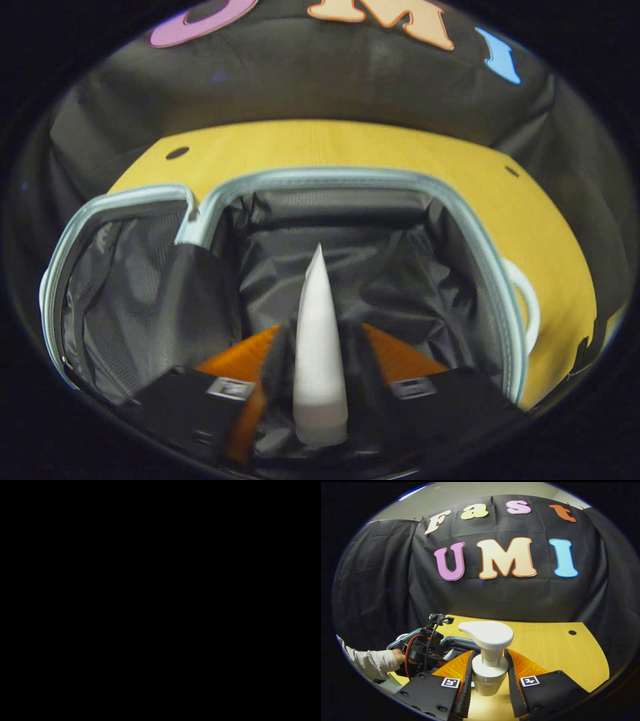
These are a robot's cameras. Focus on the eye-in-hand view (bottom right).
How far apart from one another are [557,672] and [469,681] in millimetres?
82

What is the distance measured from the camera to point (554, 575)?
52.4 centimetres

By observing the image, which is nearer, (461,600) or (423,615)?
(461,600)

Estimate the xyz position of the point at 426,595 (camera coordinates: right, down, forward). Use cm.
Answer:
(-52.0, -6.9, 91.5)

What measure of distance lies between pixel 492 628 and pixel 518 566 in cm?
61.4

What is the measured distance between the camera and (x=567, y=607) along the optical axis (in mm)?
541

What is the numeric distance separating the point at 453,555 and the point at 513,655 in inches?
31.02

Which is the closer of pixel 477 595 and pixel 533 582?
pixel 533 582

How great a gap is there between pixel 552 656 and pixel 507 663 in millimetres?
428

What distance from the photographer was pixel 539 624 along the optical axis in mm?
627

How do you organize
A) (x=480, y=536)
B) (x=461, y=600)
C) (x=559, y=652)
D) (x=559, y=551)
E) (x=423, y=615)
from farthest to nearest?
(x=423, y=615) → (x=461, y=600) → (x=480, y=536) → (x=559, y=551) → (x=559, y=652)

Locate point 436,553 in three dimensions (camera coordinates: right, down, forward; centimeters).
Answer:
(-36.9, -45.4, 73.0)

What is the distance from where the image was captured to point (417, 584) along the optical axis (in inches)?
35.81

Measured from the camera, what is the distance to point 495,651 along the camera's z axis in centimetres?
8.2

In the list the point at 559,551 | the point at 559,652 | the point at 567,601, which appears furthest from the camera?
the point at 567,601

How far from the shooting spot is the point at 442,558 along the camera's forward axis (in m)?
0.729

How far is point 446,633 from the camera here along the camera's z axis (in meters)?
0.613

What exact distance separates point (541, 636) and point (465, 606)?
599mm

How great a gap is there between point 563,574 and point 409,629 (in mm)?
1517

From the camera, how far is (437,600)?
2.989 feet

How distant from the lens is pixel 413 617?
102.1 centimetres

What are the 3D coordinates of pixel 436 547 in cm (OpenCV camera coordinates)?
(-39.0, -52.2, 73.2)
